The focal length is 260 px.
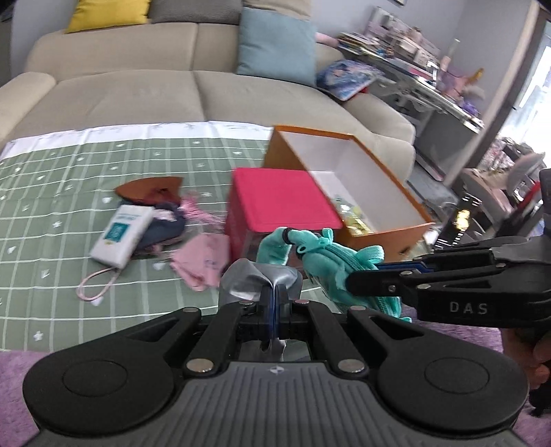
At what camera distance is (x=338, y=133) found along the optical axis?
531 millimetres

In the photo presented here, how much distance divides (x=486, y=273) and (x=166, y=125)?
68.9 centimetres

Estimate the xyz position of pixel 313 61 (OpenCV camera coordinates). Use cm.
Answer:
(19.6, -88.8, 114.3)

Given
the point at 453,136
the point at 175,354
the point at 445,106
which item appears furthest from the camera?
the point at 453,136

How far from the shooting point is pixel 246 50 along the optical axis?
3.283ft

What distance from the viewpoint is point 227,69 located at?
1089 millimetres

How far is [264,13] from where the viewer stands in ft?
3.138

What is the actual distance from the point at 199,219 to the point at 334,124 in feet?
2.359

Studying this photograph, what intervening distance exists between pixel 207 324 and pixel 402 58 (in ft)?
6.720

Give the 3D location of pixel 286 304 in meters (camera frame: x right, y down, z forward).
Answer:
(0.004, 0.034, 0.114)

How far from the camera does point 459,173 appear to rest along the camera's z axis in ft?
5.961

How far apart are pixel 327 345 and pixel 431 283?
0.273ft

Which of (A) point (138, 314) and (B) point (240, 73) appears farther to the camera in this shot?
(B) point (240, 73)

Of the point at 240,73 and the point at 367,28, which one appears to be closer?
the point at 240,73

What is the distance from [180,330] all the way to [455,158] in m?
2.441

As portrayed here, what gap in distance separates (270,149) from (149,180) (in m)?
0.239

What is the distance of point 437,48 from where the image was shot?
4.652 feet

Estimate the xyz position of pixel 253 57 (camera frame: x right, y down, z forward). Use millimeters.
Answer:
(-110, -805, 1008)

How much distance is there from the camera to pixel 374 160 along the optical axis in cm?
50.5

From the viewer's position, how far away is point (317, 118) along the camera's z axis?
2.880 ft

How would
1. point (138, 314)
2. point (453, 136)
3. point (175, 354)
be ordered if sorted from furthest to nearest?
point (453, 136) > point (138, 314) > point (175, 354)

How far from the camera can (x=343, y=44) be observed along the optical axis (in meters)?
1.310

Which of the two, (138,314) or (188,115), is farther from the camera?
(188,115)
